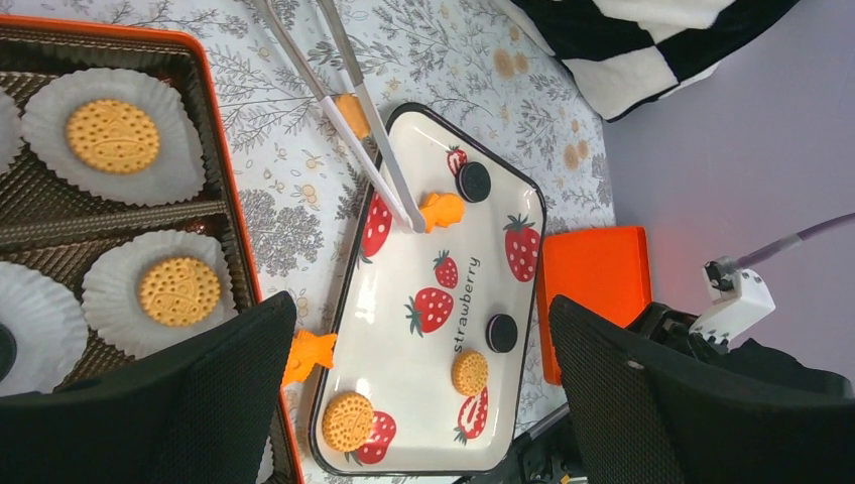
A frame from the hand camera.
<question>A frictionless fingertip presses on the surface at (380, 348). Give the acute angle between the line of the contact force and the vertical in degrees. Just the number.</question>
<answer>1</answer>
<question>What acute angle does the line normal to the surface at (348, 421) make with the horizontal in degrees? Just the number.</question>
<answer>88</answer>
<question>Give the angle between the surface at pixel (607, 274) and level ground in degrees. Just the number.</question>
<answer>1</answer>
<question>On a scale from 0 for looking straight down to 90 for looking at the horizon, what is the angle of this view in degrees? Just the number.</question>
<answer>41</answer>
